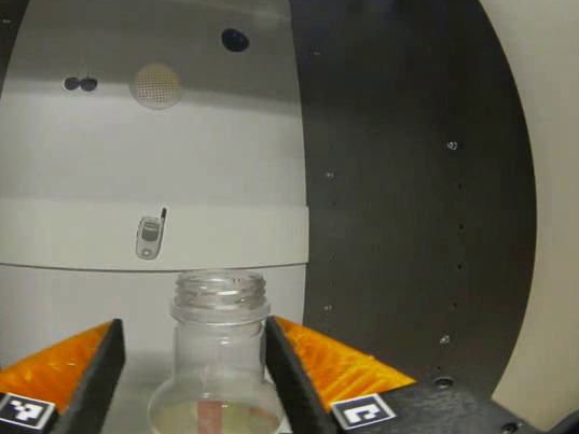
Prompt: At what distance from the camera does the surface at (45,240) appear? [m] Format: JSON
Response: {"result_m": 0.252}

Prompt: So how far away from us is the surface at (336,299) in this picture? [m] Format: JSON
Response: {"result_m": 0.329}

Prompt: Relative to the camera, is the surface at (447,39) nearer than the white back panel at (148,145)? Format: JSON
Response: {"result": true}

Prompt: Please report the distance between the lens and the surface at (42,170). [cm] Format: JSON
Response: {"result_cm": 24.8}

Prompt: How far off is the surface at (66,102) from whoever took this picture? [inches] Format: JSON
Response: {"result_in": 10.1}

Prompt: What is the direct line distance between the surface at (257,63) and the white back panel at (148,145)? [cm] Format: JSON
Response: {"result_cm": 16.7}

